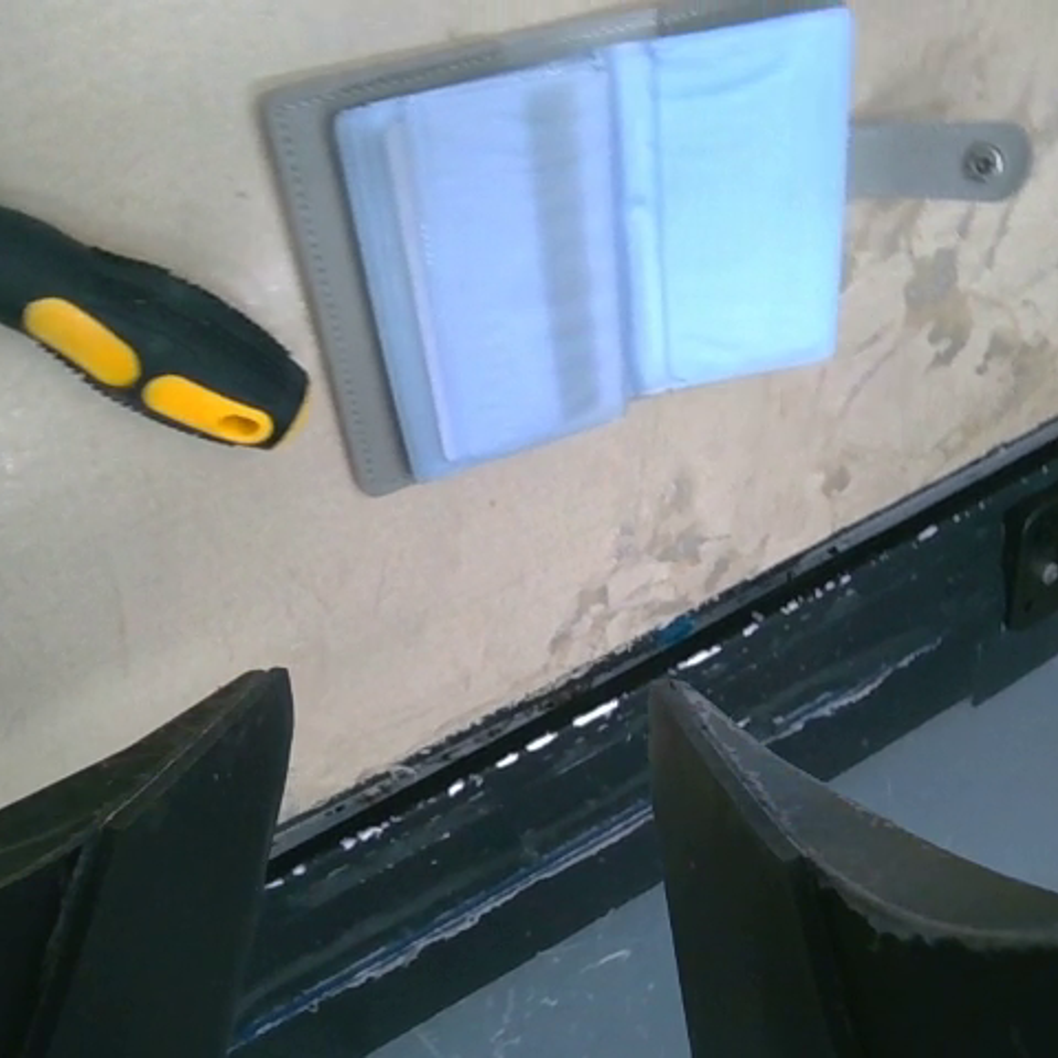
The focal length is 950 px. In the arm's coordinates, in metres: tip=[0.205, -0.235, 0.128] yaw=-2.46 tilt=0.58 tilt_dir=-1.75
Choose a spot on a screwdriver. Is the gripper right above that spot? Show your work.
Screwdriver: pixel (168, 351)
Going straight down, the gripper lands at: (276, 436)
Offset right in the picture: about -0.026 m
Offset up in the picture: about 0.034 m
Picture right, in the arm's axes = (cos(yaw), sin(yaw)) = (cos(-2.46), sin(-2.46)) = (-0.777, -0.630)
Picture up, in the arm's axes = (-sin(yaw), cos(yaw)) = (0.630, -0.777)
Move = offset right * picture right + offset up * picture up = -0.026 * (-0.777, -0.630) + 0.034 * (0.630, -0.777) = (0.042, -0.010) m
Target = tip + move = (0.205, -0.235) + (0.042, -0.010) = (0.247, -0.245) m
Length of the move = sqrt(0.042^2 + (-0.010)^2) = 0.043 m
Lined up (within 0.02 m)? 0.043 >= 0.02, so no
